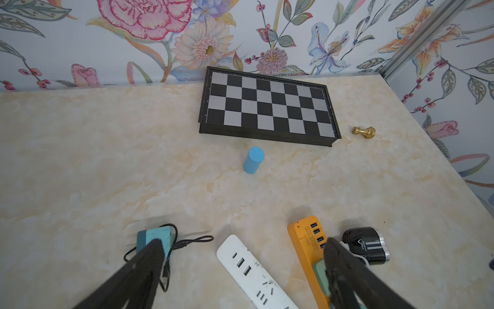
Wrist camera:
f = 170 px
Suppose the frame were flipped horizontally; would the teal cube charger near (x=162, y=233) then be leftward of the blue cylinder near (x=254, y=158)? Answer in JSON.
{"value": "no"}
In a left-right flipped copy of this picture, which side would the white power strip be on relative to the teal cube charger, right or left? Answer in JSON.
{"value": "left"}
